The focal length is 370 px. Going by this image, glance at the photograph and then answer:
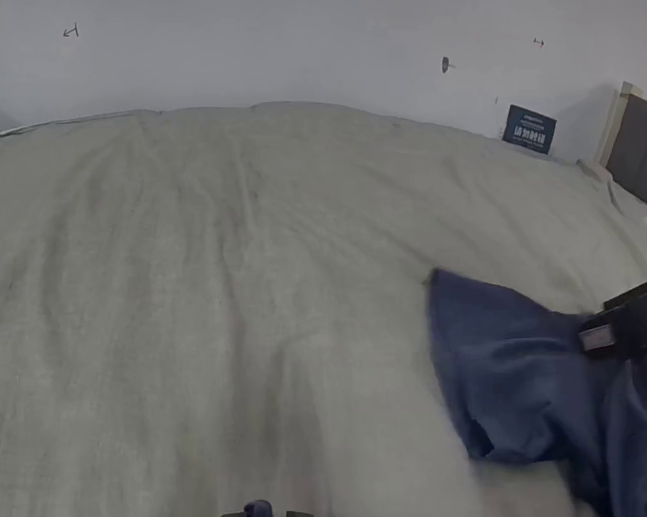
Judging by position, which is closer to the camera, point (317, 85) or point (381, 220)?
point (381, 220)

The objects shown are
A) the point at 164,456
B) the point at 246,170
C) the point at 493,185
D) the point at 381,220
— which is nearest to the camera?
the point at 164,456

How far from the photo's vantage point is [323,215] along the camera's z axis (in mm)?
389

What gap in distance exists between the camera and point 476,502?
167mm

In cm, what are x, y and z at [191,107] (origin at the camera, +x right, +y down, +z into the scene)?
(-33.0, -42.2, 92.9)

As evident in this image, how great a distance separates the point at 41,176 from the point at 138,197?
9.07 inches

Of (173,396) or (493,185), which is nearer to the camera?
(173,396)

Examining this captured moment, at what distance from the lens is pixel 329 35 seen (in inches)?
34.51

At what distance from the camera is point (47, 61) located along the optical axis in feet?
2.583

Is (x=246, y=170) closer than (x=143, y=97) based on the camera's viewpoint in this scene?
Yes

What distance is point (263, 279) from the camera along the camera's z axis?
28.9 centimetres

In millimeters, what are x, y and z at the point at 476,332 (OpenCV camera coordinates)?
(110, 48, 252)

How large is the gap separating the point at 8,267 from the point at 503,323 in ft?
1.393

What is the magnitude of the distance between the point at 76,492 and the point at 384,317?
0.756ft

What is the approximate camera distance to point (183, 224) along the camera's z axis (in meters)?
0.343

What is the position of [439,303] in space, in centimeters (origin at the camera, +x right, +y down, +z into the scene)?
(9.0, 3.1, 28.4)

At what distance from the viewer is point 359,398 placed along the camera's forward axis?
213mm

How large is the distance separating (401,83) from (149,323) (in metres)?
0.950

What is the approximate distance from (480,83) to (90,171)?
982 mm

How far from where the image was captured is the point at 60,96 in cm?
84.7

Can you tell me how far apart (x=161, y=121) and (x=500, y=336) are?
0.744m

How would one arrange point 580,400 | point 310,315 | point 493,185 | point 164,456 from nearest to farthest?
point 164,456, point 580,400, point 310,315, point 493,185

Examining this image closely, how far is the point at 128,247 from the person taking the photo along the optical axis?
0.304m
